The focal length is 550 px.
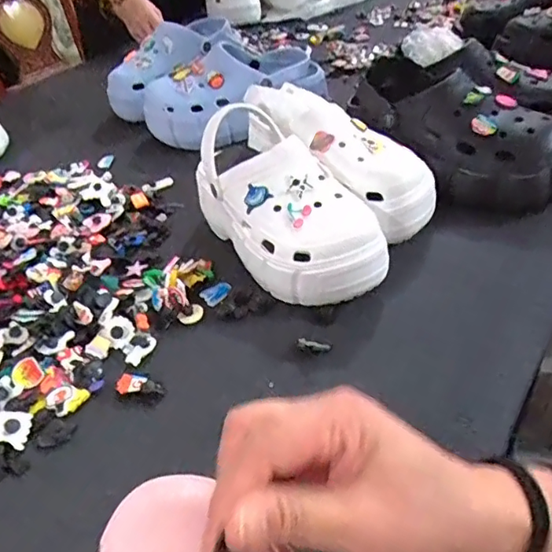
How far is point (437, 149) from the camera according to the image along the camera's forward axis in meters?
0.592

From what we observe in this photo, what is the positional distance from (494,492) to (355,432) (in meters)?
0.070

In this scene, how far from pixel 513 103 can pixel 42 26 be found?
1.715 m

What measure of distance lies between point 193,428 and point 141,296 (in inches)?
6.50

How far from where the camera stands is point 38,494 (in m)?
0.393

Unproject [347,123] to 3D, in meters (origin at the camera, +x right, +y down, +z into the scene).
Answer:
(0.076, -0.162, 0.579)

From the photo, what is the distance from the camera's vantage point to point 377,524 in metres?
0.217

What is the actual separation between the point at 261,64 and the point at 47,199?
349 millimetres

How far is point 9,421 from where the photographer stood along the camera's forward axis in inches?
16.77

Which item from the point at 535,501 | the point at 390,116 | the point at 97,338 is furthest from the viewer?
the point at 390,116

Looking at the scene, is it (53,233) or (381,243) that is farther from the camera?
(53,233)

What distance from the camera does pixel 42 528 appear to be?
37.4 cm

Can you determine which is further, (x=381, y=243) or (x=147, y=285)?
(x=147, y=285)

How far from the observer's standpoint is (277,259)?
19.09 inches

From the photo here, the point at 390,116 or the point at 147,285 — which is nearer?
the point at 147,285

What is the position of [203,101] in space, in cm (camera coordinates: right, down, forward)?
(-9.8, -23.3, 73.5)

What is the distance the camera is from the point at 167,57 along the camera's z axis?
2.706 ft

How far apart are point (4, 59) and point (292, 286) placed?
5.924 feet

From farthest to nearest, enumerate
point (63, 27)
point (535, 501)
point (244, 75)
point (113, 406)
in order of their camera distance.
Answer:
point (63, 27) → point (244, 75) → point (113, 406) → point (535, 501)

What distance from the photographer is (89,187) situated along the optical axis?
68.3 cm

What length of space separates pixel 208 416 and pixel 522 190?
0.388 m

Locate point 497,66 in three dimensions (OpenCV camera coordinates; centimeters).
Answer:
(25.7, -24.3, 63.6)

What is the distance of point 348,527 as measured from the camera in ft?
0.707
